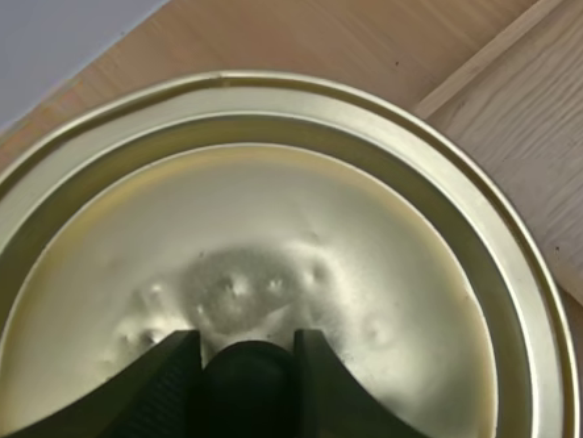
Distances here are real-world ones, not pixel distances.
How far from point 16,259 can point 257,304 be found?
0.067 metres

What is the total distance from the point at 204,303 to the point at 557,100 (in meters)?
0.201

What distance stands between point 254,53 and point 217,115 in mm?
147

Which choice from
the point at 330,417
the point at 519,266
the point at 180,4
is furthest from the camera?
the point at 180,4

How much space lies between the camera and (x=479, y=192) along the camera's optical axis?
5.47 inches

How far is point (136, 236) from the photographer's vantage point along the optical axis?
5.74 inches

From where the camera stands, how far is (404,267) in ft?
0.471

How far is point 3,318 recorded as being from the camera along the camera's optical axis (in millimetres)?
141

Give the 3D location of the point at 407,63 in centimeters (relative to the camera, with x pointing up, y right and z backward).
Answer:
(8.2, 6.1, -26.8)

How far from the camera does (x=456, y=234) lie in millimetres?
142

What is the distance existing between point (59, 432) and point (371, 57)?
0.787 ft

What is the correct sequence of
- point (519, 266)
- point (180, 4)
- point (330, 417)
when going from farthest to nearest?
1. point (180, 4)
2. point (519, 266)
3. point (330, 417)

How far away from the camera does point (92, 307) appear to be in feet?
0.471

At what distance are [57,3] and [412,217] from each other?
26.0 cm

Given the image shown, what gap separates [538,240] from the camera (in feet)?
0.752

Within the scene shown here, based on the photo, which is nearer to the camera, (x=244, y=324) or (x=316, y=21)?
(x=244, y=324)

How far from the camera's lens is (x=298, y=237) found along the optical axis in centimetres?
14.5

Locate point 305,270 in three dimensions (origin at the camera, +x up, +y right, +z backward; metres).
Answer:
(-0.014, 0.004, -0.144)

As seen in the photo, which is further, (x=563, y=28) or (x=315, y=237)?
(x=563, y=28)

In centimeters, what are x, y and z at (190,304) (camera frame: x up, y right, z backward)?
(-2.4, -2.8, -14.4)

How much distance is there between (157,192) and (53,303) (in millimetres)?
42

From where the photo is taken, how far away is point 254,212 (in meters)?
0.146
